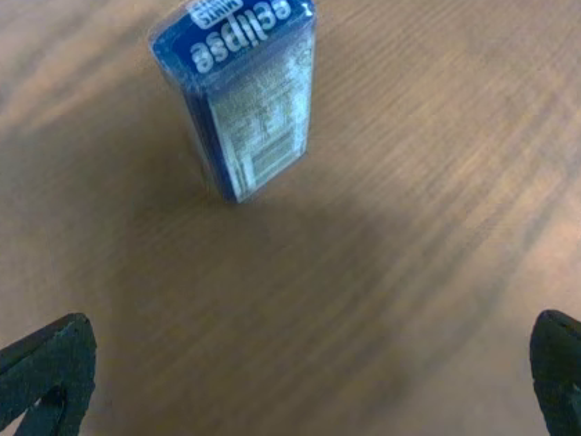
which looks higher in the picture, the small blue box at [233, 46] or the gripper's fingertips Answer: the small blue box at [233, 46]
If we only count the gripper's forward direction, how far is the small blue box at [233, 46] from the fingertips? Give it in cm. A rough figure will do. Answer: about 4 cm
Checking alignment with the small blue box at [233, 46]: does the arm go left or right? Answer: left
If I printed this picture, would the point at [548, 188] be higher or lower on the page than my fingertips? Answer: higher
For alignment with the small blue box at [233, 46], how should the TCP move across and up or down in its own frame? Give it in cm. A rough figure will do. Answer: 2 cm left, 6 cm up
